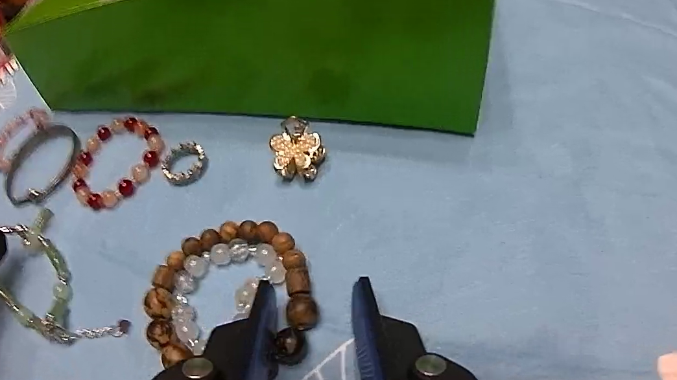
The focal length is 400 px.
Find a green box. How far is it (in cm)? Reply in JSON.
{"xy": [328, 0], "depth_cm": 13.1}
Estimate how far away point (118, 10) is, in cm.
15.3
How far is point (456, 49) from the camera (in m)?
0.13
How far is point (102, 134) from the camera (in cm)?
20.3
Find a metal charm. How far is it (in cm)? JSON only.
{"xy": [299, 150], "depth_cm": 15.8}
